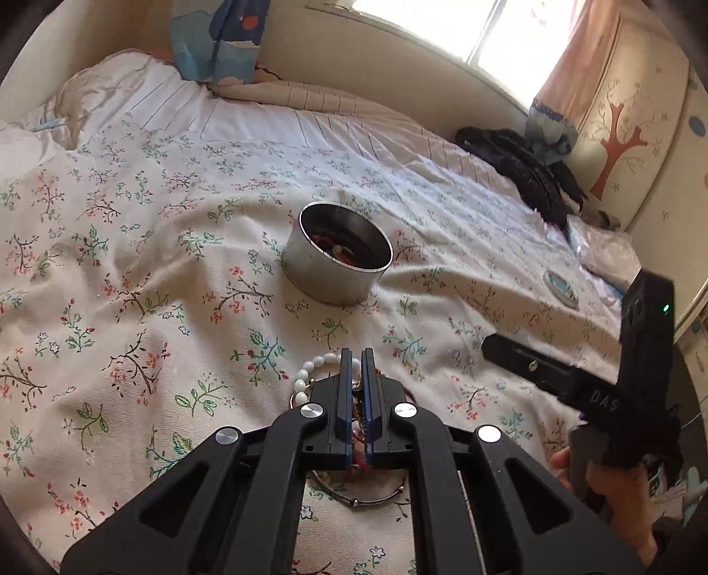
Input: What is the depth value of pixel (371, 510), in millimetres? Answer in JSON.
Output: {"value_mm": 122}
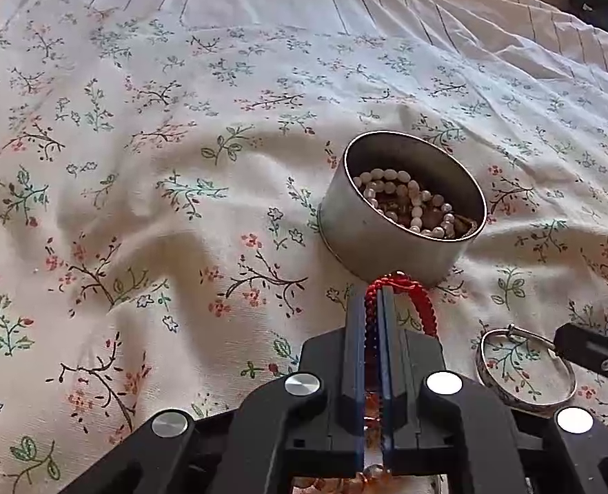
Input: What is the depth value of pixel (339, 398), in millimetres? Answer in JSON.
Output: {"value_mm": 79}
